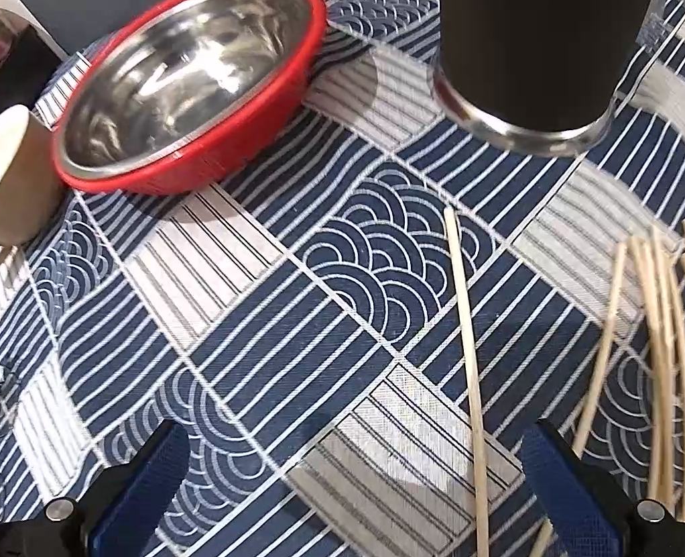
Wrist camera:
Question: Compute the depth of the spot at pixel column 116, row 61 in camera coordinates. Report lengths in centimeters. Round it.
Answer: 23 cm

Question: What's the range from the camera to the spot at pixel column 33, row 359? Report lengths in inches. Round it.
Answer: 8 in

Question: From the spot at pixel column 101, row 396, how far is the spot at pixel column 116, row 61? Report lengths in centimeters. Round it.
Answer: 22 cm

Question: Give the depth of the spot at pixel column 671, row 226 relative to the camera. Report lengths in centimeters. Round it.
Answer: 17 cm

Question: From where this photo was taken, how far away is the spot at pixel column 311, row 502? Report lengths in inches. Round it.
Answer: 6 in

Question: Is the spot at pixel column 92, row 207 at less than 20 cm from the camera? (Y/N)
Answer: N

